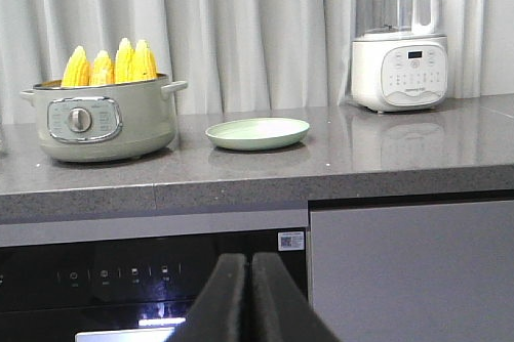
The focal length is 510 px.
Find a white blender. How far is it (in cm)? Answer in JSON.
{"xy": [399, 33], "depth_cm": 116.0}
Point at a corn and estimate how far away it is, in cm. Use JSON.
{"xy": [111, 65], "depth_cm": 100.6}
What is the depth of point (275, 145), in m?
0.880
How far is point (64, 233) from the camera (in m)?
0.769
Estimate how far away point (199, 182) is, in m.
0.738
